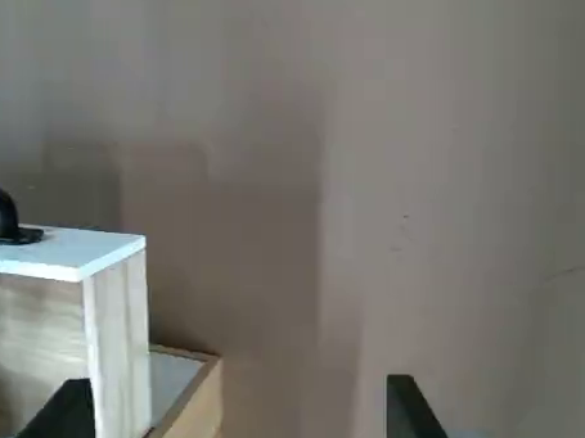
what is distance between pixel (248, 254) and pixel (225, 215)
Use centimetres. 4.3 centimetres
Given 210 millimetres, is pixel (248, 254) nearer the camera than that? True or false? False
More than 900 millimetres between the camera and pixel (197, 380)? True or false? False
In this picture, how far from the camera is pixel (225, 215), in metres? 0.458 metres
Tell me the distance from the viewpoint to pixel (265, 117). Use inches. 16.8 inches
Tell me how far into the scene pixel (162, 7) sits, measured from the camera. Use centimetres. 42.2 centimetres
